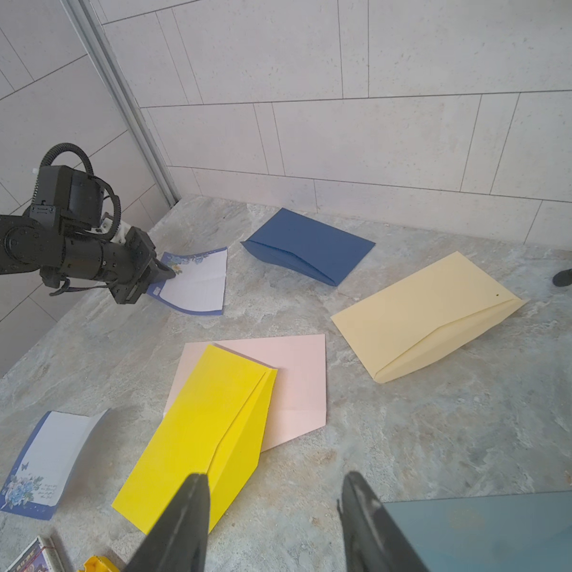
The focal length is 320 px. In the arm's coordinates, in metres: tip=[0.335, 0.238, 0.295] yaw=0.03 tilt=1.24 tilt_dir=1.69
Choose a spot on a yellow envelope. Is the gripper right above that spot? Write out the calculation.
Yellow envelope: at (434, 311)
Going straight down, the gripper lands: below the image
Error right in the image ≈ 0.161 m
Error up in the image ≈ 0.272 m
Image right, in the arm's axes = (cos(yaw), sin(yaw)) = (cos(0.03), sin(0.03)) = (1.000, 0.030)
Image up, in the arm's axes = (-sin(yaw), cos(yaw)) = (-0.030, 1.000)
Move = error right × image right + error up × image up = 0.161 × (1.000, 0.030) + 0.272 × (-0.030, 1.000) = (0.153, 0.277) m
Goal = tip + move = (0.335, 0.238) + (0.153, 0.277) = (0.488, 0.515) m
Distance to move = √(0.153² + 0.277²) = 0.316 m
Lined up (within 0.02 m)? 0.316 ≥ 0.02, so no
